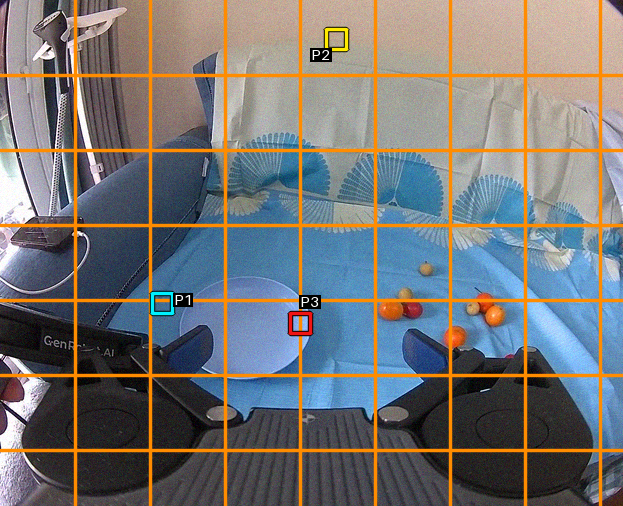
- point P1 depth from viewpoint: 18 inches
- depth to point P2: 24 inches
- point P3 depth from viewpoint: 17 inches
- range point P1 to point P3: 9 inches
